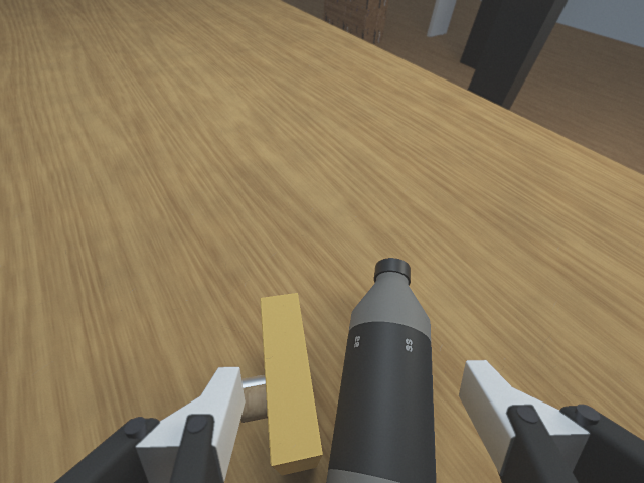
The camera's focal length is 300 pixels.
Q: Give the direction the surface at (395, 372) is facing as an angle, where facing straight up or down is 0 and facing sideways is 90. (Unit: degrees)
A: about 0 degrees
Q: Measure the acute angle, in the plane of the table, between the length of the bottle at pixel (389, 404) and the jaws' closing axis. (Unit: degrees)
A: about 77 degrees
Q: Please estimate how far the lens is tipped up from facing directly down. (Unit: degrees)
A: about 40 degrees
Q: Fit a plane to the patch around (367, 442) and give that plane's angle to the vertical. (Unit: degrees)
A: about 64 degrees
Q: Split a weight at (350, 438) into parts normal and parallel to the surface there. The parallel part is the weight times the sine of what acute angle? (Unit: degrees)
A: about 46 degrees
